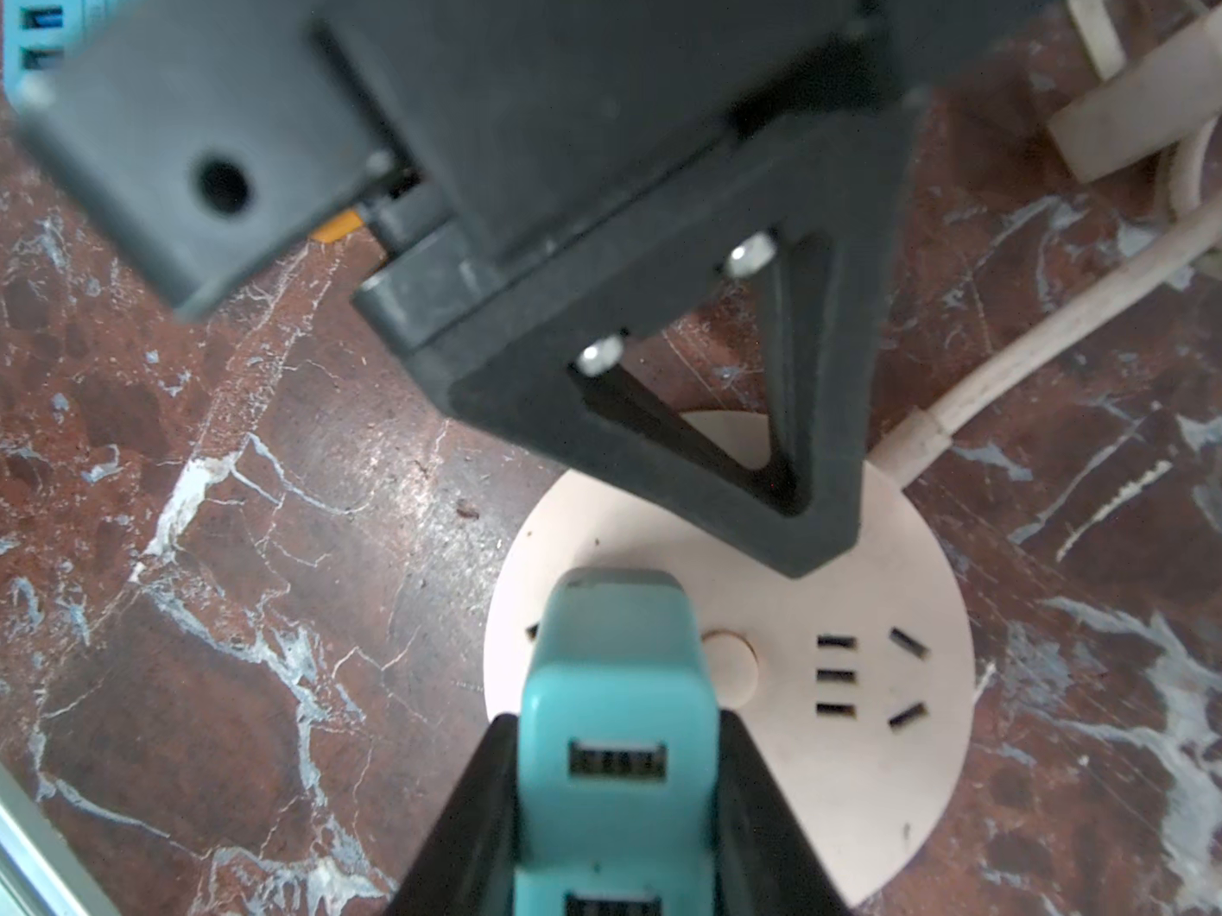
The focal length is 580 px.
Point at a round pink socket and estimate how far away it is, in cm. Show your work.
Pixel: (858, 759)
Opposite edges: (529, 513), (969, 740)
Span in pixels = sqrt((969 - 529)^2 + (740 - 513)^2) = 495 px
Actual span ≈ 9.9 cm
Distance = focal length * actual span / span in pixels = 580 * 9.9 / 495 = 11.6 cm
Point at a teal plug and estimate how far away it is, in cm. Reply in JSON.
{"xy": [612, 668], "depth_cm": 7.5}
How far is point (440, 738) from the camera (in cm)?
16.9
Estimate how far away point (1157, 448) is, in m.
0.135
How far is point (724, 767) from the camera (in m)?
0.079
